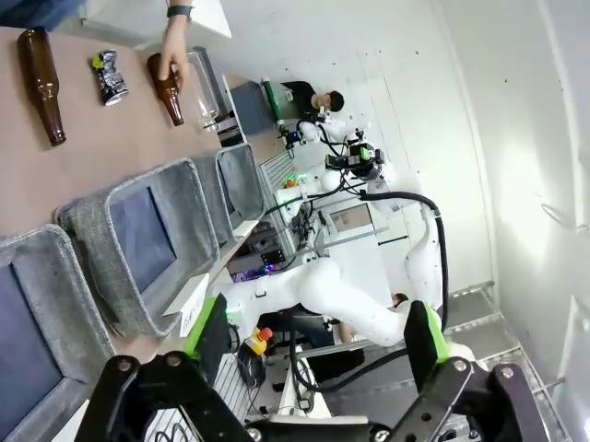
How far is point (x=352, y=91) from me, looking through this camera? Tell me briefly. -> 3.21 m.
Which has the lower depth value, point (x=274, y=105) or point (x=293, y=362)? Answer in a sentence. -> It looks like point (x=293, y=362) is nearer.
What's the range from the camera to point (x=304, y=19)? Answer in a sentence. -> The camera is 2.95 m from point (x=304, y=19).
